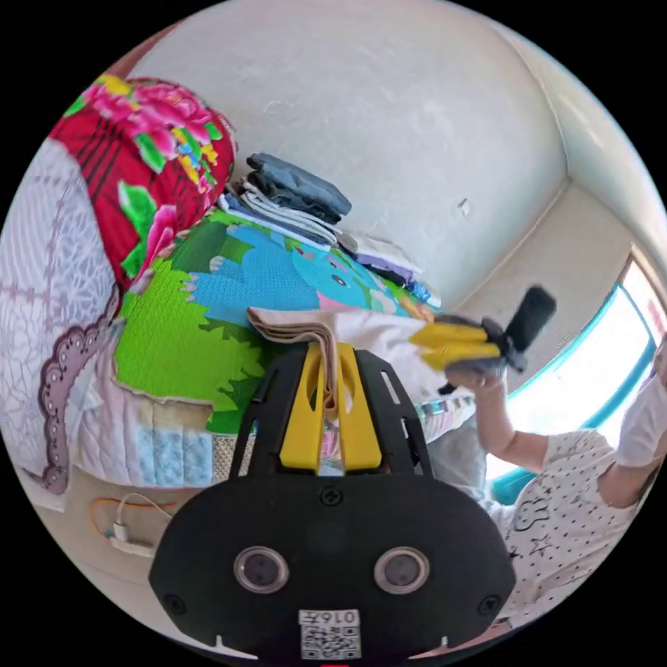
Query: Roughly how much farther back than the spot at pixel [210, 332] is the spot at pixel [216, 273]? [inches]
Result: 2.9 in
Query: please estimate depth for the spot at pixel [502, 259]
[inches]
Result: 62.9 in
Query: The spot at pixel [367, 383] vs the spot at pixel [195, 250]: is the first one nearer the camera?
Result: Yes
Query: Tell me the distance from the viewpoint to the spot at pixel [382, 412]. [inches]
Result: 3.0 in
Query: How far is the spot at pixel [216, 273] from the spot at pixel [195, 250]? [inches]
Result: 3.2 in
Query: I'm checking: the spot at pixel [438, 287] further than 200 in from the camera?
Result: No
